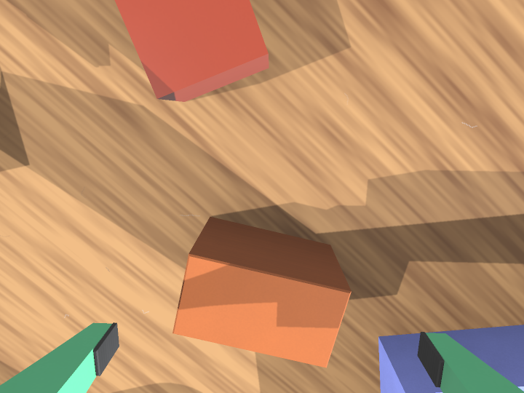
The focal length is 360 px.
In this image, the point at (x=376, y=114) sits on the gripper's right.
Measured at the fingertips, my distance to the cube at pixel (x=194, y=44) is 104 mm.
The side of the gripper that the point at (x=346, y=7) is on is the right.
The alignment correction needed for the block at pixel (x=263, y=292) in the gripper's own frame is 2 mm left and 6 mm up.
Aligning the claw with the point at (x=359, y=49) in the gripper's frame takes 41 mm right and 101 mm up.
